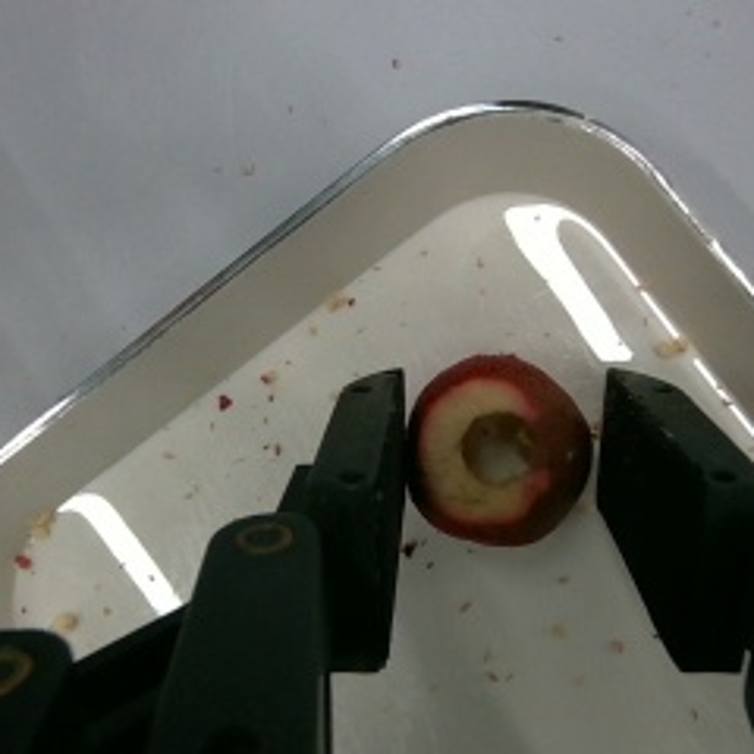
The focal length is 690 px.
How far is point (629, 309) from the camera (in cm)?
11.6
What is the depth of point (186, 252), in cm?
13.3
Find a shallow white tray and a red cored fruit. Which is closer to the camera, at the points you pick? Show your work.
Shallow white tray: pixel (504, 237), depth: about 12.0 cm
Red cored fruit: pixel (497, 428), depth: about 8.7 cm
Compare the depths: 8.7 < 12.0
Closer: red cored fruit
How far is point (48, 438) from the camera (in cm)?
11.5
